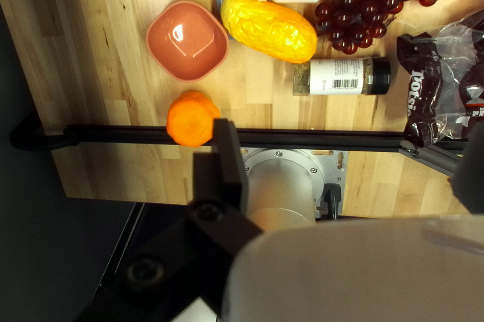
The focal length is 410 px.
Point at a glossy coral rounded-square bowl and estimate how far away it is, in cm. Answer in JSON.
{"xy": [185, 33], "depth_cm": 51.3}
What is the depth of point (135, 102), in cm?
60.2
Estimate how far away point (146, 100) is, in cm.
59.7
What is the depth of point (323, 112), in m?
0.544
